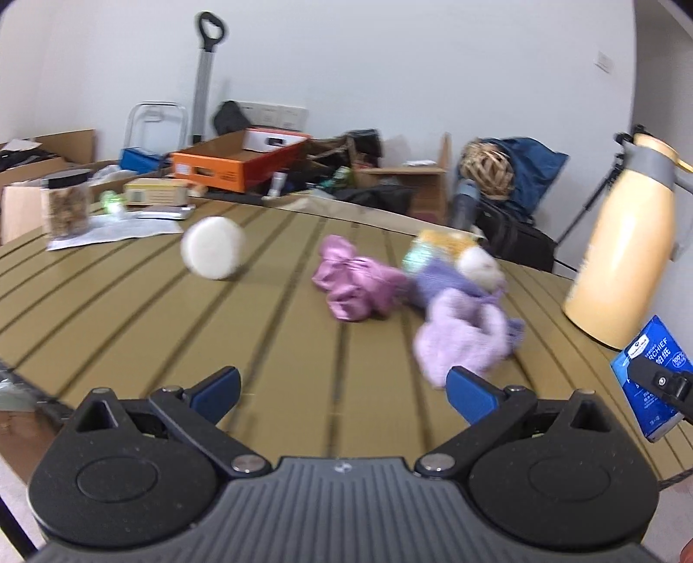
Measured from the camera, the point at x=383, y=309 is 12.0 in away.
Looking through the camera, the point at x=135, y=101 is about 38.9 in away.
Between the point at x=351, y=205 and the point at x=583, y=346, the one more in the foreground is the point at x=583, y=346.
The depth at the point at x=555, y=77 is 34.8 in.
From the lens, the point at x=374, y=364 is about 9.9 in away.
